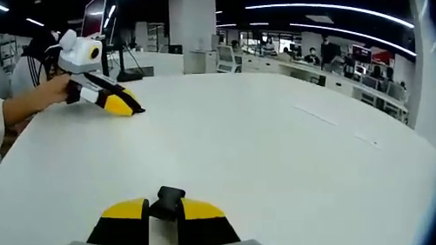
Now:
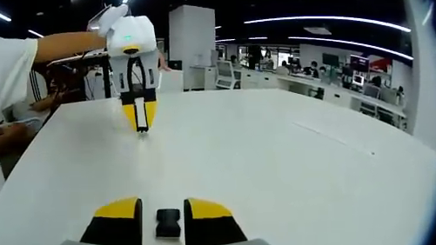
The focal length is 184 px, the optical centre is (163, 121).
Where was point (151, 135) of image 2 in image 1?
[147, 120]
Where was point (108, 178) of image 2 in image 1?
[99, 165]
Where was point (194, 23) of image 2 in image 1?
[194, 8]
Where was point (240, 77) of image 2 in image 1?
[241, 62]
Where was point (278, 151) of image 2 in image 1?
[279, 138]
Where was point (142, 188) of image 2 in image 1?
[133, 176]
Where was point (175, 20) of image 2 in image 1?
[175, 5]
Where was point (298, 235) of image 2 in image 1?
[298, 231]
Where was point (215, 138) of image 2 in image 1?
[213, 123]
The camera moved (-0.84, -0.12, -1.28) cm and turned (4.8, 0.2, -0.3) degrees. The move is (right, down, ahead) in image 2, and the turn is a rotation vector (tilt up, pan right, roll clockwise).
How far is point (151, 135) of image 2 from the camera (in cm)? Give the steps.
Match in image 1: (147, 120)
Lens distortion: small
Without the rotation = (147, 120) rotated by (-4.8, -0.2, 0.3) degrees = (146, 135)
Shift in x = 146 - 151 = -5 px, too small to triangulate
Estimated depth ≈ 32.5 cm
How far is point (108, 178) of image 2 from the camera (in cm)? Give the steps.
Match in image 1: (99, 165)
Lens distortion: too large to triangulate
Estimated depth ≈ 20.3 cm
